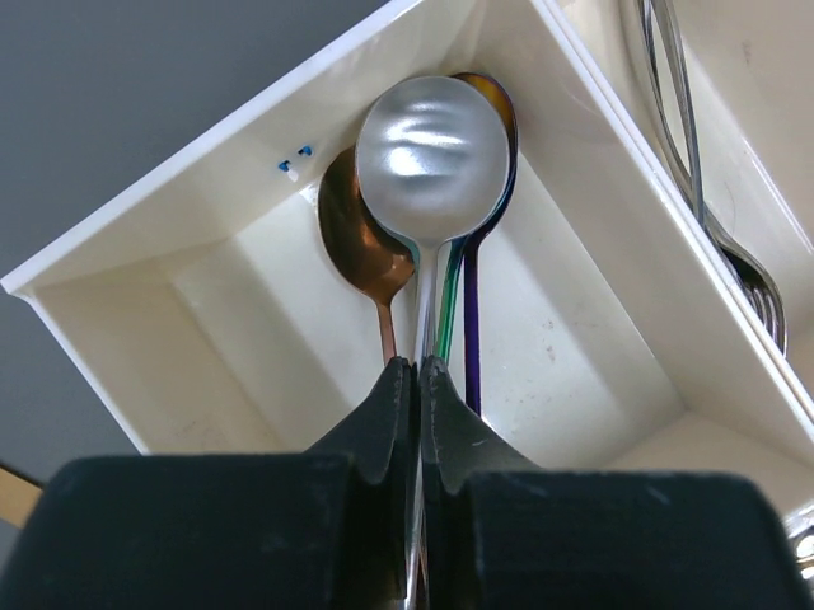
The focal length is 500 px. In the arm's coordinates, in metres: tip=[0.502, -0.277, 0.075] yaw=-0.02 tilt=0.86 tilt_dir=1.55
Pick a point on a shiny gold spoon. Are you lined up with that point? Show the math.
Shiny gold spoon: pixel (372, 259)
Going straight down, the gripper lands at: (417, 353)
Error right in the picture ≈ -0.015 m
Error up in the picture ≈ 0.035 m
Picture right, in the arm's axes = (cos(yaw), sin(yaw)) = (cos(-0.02), sin(-0.02)) = (1.000, -0.020)
Picture up, in the arm's axes = (-sin(yaw), cos(yaw)) = (0.020, 1.000)
Move = error right × picture right + error up × picture up = -0.015 × (1.000, -0.020) + 0.035 × (0.020, 1.000) = (-0.014, 0.035) m
New position = tip + move = (0.502, -0.277) + (-0.014, 0.035) = (0.488, -0.242) m
Length of the move = √((-0.014)² + 0.035²) = 0.038 m
Lined up (within 0.02 m)? 0.038 ≥ 0.02, so no
